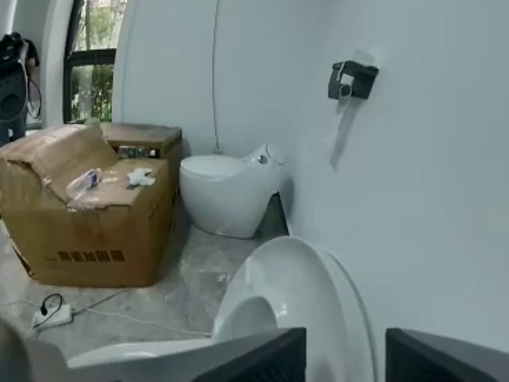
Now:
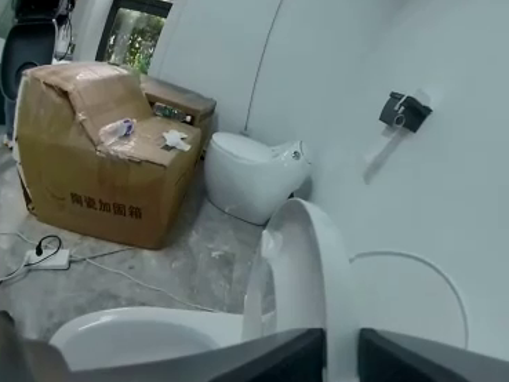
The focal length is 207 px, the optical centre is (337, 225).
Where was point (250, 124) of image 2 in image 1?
[220, 141]
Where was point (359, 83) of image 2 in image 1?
[315, 69]
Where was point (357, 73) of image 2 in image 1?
[312, 60]
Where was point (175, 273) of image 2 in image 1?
[169, 305]
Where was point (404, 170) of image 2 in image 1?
[364, 143]
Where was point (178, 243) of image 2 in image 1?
[169, 275]
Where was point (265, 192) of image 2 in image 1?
[244, 204]
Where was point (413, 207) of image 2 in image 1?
[378, 182]
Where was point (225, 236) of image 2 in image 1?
[215, 258]
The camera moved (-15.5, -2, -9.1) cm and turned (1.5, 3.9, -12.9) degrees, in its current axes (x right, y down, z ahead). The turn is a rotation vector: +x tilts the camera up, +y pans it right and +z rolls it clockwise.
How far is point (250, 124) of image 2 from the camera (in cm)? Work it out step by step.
Match in image 1: (220, 141)
Lens distortion: too large to triangulate
Estimated depth ≈ 152.9 cm
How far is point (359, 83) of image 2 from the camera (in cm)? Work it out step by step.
Match in image 1: (315, 69)
Lens distortion: too large to triangulate
Estimated depth ≈ 132.9 cm
